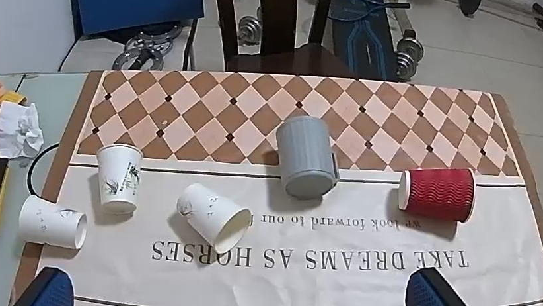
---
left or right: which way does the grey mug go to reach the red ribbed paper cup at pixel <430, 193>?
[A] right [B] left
[A]
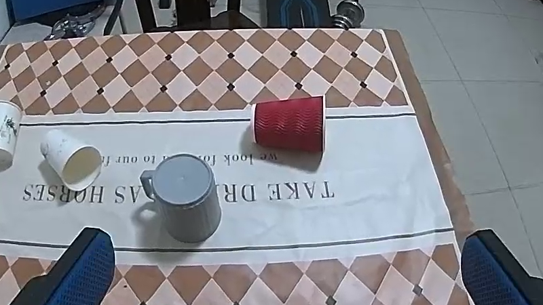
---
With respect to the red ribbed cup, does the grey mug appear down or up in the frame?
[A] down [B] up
[A]
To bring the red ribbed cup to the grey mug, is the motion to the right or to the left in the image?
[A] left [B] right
[A]
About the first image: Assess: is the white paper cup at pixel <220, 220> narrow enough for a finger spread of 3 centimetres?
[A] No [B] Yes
[A]
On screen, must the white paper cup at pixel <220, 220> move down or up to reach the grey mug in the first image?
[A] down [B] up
[B]
